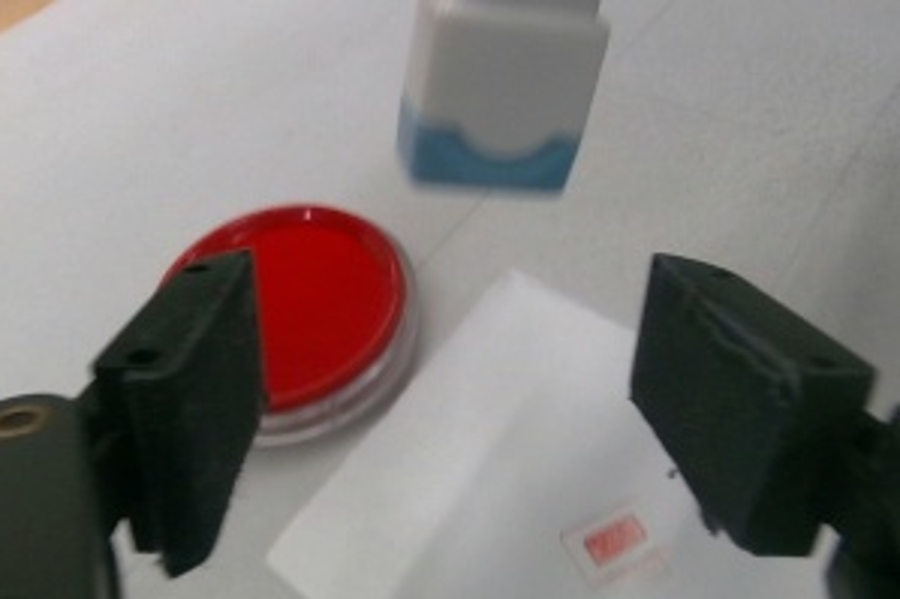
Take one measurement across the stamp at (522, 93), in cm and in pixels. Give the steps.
Real size ~ 2.6 cm
Edge pixels: (404, 85), (590, 98)
Size in pixels = sqrt((590 - 404)**2 + (98 - 85)**2) = 186 px
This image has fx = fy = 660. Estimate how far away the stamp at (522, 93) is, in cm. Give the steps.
Depth = focal length * real size / size in pixels = 660 * 2.6 / 186 = 9.2 cm
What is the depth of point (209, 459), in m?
0.086
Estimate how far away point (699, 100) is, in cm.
23.6
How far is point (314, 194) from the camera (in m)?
0.236
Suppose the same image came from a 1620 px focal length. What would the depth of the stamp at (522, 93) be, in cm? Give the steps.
Depth = focal length * real size / size in pixels = 1620 * 2.6 / 186 = 22.6 cm
